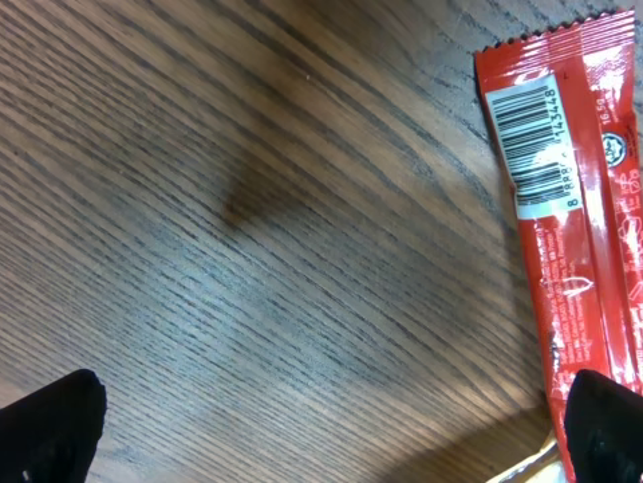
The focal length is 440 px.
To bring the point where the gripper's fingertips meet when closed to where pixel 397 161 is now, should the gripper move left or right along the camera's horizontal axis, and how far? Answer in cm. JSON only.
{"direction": "right", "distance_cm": 1.9}

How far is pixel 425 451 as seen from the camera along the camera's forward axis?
0.151 m

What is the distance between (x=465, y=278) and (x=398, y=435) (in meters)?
0.063

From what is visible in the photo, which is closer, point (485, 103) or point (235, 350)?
point (485, 103)

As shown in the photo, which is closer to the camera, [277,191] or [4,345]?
[277,191]

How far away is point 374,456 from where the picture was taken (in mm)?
155

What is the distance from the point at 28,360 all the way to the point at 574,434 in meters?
0.168

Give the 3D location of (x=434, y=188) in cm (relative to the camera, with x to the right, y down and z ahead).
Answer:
(3.0, -1.4, 11.7)

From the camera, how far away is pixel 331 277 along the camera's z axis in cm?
13.0

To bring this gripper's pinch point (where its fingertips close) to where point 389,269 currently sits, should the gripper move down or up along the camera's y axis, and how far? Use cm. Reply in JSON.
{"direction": "up", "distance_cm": 2.6}

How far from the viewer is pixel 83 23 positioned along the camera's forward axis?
11.0cm

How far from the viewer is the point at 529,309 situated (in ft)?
0.417

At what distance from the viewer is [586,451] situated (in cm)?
8.0

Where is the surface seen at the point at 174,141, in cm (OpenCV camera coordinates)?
(-4.0, -2.7, 11.9)

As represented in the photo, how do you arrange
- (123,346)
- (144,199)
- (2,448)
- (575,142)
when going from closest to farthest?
(2,448) < (575,142) < (144,199) < (123,346)

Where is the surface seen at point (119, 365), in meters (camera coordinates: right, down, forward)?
(-0.070, 0.043, 0.151)

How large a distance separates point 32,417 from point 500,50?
0.398 feet

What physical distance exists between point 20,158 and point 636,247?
0.169 meters

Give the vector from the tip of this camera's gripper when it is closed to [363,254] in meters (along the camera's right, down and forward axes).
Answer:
(0.012, -0.030, 0.031)

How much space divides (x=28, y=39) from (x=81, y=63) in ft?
0.047

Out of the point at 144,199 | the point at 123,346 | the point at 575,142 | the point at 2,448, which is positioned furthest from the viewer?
the point at 123,346

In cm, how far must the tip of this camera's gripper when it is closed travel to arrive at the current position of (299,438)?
7.0

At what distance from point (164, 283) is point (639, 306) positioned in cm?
13.5

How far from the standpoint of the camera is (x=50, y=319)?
0.146 m

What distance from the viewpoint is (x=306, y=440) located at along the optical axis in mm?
155

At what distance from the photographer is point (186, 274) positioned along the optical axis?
0.134 metres

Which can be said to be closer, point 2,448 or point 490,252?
point 2,448
